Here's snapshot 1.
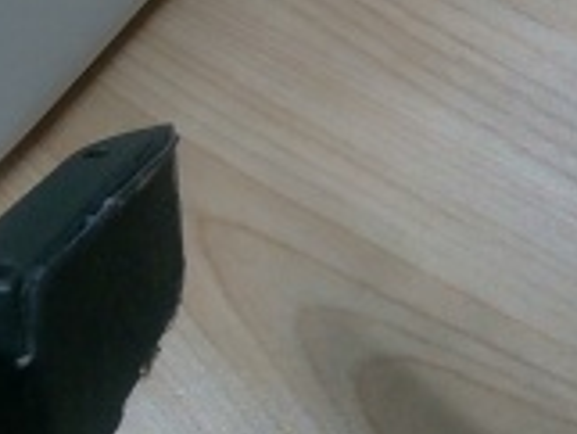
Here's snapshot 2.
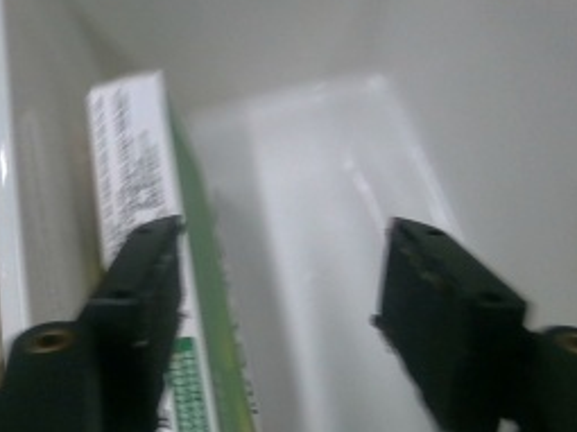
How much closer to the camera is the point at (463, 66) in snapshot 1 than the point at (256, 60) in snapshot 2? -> 0.109 m
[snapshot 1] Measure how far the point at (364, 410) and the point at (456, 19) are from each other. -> 0.079 m
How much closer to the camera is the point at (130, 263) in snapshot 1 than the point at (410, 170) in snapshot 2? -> 0.181 m
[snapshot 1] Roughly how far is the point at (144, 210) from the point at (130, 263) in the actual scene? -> 0.007 m
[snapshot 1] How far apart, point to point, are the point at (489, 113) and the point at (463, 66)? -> 0.013 m
